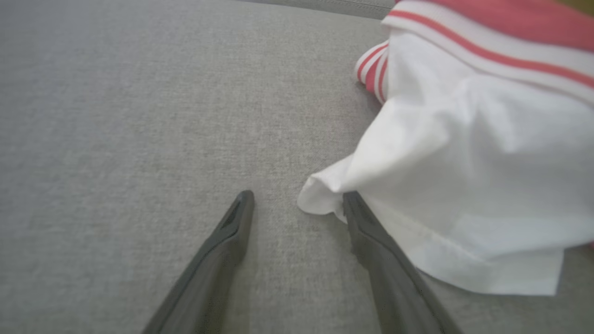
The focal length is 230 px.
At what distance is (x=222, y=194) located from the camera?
0.10 m

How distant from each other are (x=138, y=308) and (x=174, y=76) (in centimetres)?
12.7

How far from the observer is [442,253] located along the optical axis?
0.09m

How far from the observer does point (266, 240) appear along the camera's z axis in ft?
0.31

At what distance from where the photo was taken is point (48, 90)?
0.401ft

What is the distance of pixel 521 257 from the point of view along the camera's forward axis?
0.09 metres

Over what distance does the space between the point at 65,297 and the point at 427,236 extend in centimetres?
13.9

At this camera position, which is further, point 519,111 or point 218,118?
point 218,118

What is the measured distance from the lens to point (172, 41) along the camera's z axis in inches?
6.36

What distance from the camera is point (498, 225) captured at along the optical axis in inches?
3.32

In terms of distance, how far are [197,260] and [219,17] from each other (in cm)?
21.1

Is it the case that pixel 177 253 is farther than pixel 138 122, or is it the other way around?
pixel 138 122

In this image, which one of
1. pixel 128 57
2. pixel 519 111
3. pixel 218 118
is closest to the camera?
pixel 519 111

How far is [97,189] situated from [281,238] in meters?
0.08

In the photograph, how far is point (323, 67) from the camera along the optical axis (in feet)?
0.54

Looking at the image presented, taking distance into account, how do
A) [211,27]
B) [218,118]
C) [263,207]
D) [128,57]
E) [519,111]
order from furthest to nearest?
1. [211,27]
2. [128,57]
3. [218,118]
4. [263,207]
5. [519,111]

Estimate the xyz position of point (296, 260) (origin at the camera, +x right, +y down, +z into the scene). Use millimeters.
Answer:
(0, 34, 92)

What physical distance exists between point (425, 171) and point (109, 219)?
12.4cm

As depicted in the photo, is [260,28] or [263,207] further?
[260,28]

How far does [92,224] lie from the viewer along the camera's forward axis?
0.09 metres

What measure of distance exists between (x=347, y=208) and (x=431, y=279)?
4.8 cm

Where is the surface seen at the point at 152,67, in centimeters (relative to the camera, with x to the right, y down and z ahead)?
(-9.2, -7.0, 14.1)

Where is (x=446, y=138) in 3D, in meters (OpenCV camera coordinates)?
(0.050, -0.013, 0.076)
